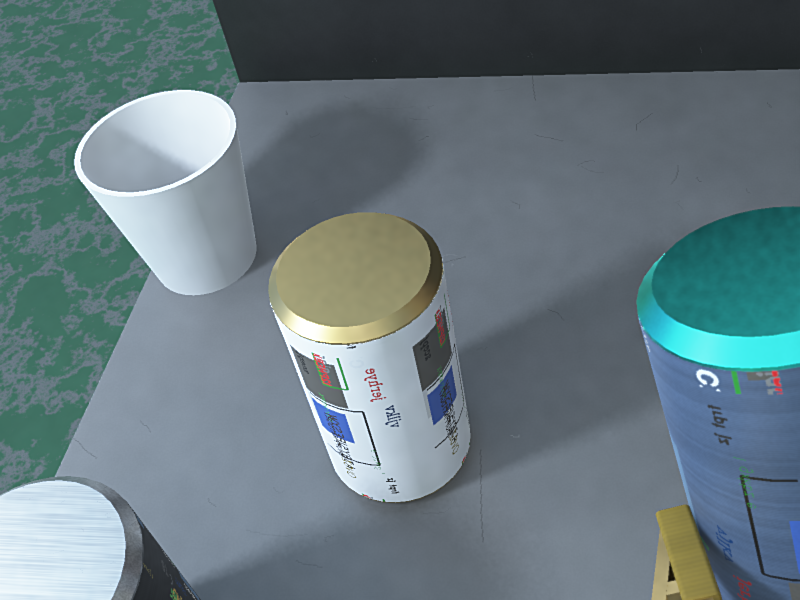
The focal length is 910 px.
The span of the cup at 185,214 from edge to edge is 7.7 cm.
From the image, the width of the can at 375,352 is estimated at 6.3 cm.
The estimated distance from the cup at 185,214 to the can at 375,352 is 17.7 cm.
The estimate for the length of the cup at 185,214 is 10.9 cm.
